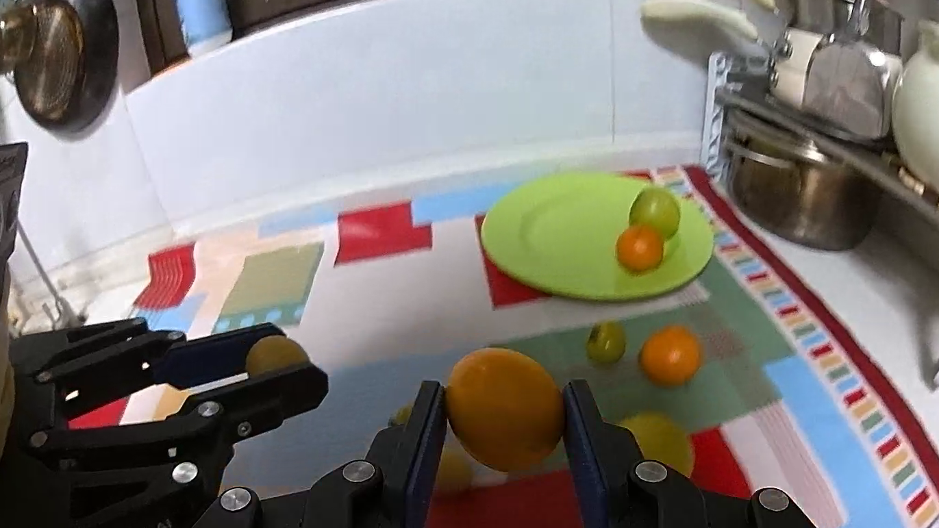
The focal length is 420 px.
Estimate the orange near (506, 413)'s real width, not how big it looks in the image.
A. 0.03 m
B. 0.11 m
C. 0.02 m
D. 0.06 m
Answer:
A
Estimate the camera's range to the lime-green plate.
A. 0.41 m
B. 0.09 m
C. 0.24 m
D. 0.15 m
Answer:
A
Estimate depth: the orange near (506, 413).
A. 0.10 m
B. 0.21 m
Answer:
A
